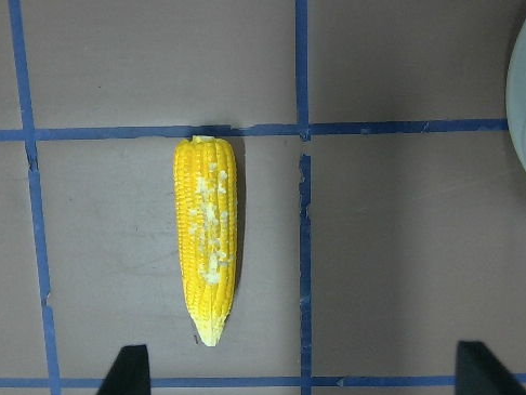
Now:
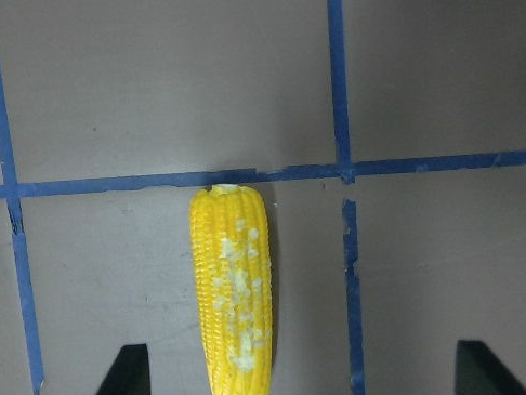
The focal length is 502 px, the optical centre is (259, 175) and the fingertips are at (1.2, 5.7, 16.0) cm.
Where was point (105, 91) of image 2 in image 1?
[109, 56]
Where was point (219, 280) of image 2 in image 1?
[194, 211]
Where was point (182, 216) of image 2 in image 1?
[169, 162]
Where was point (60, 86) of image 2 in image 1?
[72, 49]
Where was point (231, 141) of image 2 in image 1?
[210, 101]
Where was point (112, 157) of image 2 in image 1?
[113, 110]
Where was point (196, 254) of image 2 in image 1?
[177, 190]
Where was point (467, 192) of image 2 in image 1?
[401, 151]
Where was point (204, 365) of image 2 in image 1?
[180, 282]
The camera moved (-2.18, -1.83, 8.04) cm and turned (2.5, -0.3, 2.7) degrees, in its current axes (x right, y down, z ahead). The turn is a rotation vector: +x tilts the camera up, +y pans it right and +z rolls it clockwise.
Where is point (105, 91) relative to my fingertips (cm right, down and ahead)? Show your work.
In image 1: (109, 56)
Lens distortion: small
With the camera's turn undone = (109, 56) rotated by (-2.5, 0.3, -2.7) degrees = (108, 86)
Shift in y = 86 - 91 = -5 px, too small to triangulate
Estimated depth ≈ 34.8 cm
Right of the camera = (x - centre x) · depth / focal length = (105 - 259) · 34.8 / 502 = -10.7 cm
Down from the camera = (y - centre y) · depth / focal length = (91 - 175) · 34.8 / 502 = -5.8 cm
Offset = (right, down, depth) - fingertips = (-10.7, -5.8, 34.8) - (1.2, 5.7, 16.0) = (-11.9, -11.5, 18.8) cm
Between the fingers? no
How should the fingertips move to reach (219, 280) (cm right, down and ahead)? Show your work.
In image 1: (194, 211)
Lens distortion: small
With the camera's turn undone = (194, 211) rotated by (-2.5, 0.3, -2.7) degrees = (199, 236)
Shift in y = 236 - 280 = -44 px
Pixels from centre = 236 - 175 = 61 px
Depth = (focal length · move down - pixels from centre · move ahead) / shift = (502 · (-1.83) - 61 · 8.04) / (-44) = (-918.66 - 490.44) / (-44) = -1409.1 / (-44) = 32.0 cm
Right of the camera = (x - centre x) · depth / focal length = (219 - 259) · 32.0 / 502 = -2.5 cm
Down from the camera = (y - centre y) · depth / focal length = (280 - 175) · 32.0 / 502 = 6.7 cm
Offset = (right, down, depth) - fingertips = (-2.5, 6.7, 32.0) - (1.2, 5.7, 16.0) = (-3.7, 1.0, 16.0) cm
Between the fingers? no
